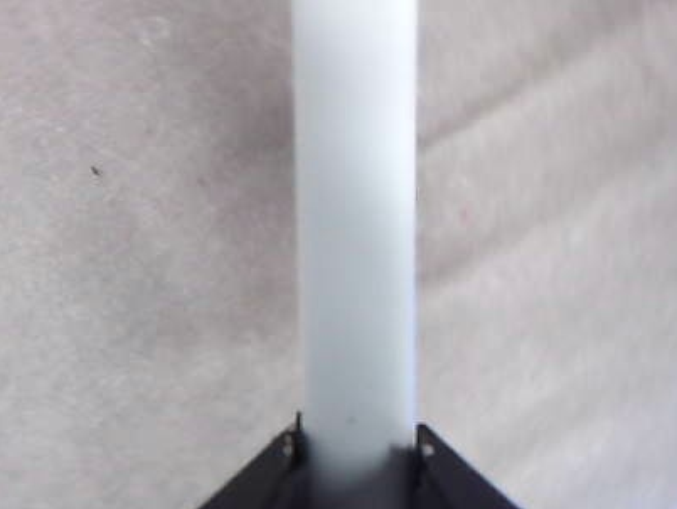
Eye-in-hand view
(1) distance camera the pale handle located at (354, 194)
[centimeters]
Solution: 10.8 centimeters
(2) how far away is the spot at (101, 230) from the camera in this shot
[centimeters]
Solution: 33.0 centimeters
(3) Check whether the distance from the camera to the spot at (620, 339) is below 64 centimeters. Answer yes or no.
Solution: yes
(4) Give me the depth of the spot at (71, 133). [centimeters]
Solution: 34.0 centimeters
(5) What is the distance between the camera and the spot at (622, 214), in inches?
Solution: 12.1 inches
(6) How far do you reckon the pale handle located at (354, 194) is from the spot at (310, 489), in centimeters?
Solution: 4.6 centimeters
